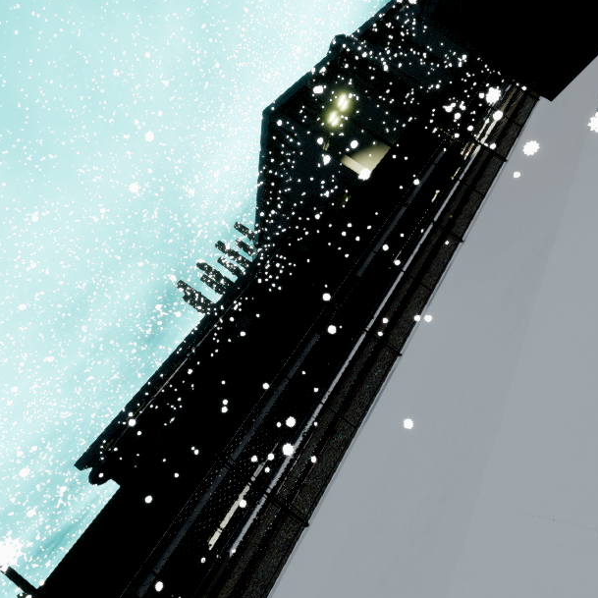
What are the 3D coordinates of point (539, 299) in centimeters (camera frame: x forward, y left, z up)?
(382, -291, 0)

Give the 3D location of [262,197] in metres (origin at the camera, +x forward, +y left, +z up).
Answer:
(36.42, 4.21, 11.68)

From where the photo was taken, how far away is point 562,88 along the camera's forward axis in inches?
217

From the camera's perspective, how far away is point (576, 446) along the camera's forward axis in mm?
2273

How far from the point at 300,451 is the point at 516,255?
25.1ft

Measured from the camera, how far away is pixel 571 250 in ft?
12.6

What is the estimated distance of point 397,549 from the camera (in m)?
3.81

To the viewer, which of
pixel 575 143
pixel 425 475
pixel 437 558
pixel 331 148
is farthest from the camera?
pixel 331 148

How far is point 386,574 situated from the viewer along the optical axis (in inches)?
145

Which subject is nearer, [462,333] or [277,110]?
[462,333]

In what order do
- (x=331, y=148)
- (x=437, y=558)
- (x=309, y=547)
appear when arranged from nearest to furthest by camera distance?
(x=437, y=558)
(x=309, y=547)
(x=331, y=148)

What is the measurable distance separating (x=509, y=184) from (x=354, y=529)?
10055 mm

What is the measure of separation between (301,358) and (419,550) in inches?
356

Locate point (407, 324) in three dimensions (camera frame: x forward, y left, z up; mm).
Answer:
(8539, -2927, -692)

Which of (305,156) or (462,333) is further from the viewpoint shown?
(305,156)

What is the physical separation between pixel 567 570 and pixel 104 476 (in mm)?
31491

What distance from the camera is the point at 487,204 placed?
964 cm

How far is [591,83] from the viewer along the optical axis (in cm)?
908

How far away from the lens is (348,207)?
15.7 m

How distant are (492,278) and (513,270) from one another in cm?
37

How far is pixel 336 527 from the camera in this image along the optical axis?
16.5 feet

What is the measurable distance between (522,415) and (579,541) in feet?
3.73

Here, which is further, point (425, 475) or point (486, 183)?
point (486, 183)
